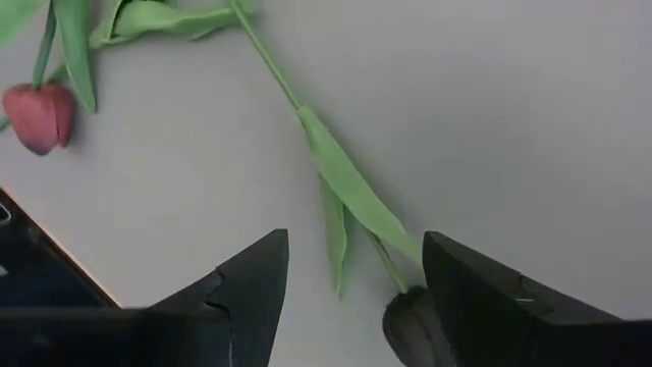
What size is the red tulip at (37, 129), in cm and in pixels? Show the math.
Actual span ≈ 4.2 cm
Endpoints: (36, 154), (39, 89)
Span in the image = √((39 - 36)² + (154 - 89)²) = 65 px
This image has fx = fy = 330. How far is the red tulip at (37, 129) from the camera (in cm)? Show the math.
Distance from the camera = focal length · actual span / span in the image = 330 · 4.2 / 65 = 21.3 cm
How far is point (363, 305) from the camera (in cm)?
19.3
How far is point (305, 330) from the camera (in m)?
0.22
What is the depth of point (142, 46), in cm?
18.9
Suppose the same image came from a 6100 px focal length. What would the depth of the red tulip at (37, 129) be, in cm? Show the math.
Distance from the camera = focal length · actual span / span in the image = 6100 · 4.2 / 65 = 394.2 cm
